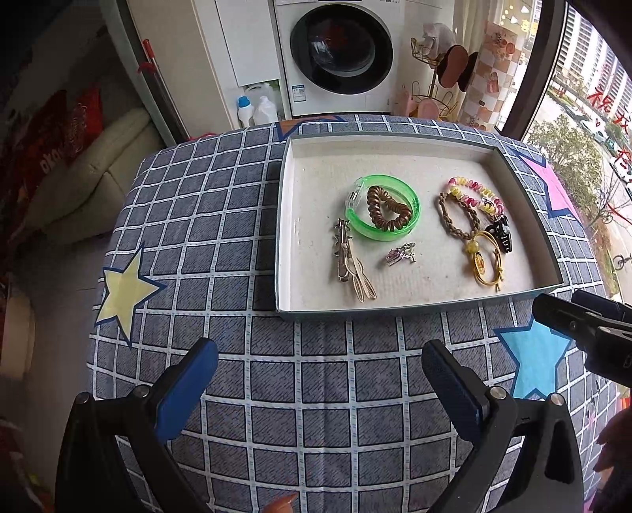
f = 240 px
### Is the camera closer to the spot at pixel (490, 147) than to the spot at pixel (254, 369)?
No

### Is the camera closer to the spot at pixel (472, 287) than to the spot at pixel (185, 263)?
Yes

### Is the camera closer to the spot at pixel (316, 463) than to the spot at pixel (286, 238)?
Yes

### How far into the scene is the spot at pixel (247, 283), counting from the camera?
Around 22.0 cm

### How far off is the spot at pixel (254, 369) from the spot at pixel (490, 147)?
Around 39.2 cm

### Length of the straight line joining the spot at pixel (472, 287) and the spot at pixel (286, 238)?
Around 18.3 cm

